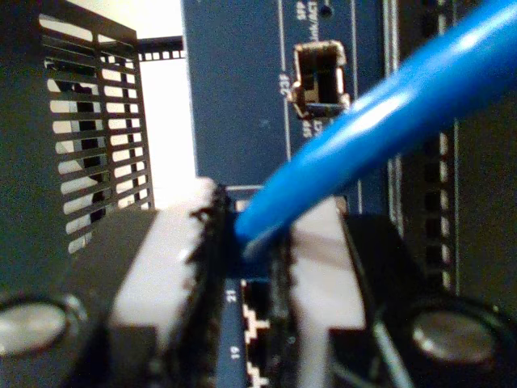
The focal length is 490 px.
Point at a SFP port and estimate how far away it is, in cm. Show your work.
Location: (318, 94)
Edge pixels: (314, 42), (320, 117)
Size in pixels = sqrt((320 - 314)^2 + (117 - 42)^2) = 75 px
Physical size: about 1.7 cm
Depth = focal length * physical size / size in pixels = 490 * 1.7 / 75 = 11.1 cm
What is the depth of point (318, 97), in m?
0.119
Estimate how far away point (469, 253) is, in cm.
10.6
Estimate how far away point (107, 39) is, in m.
0.487
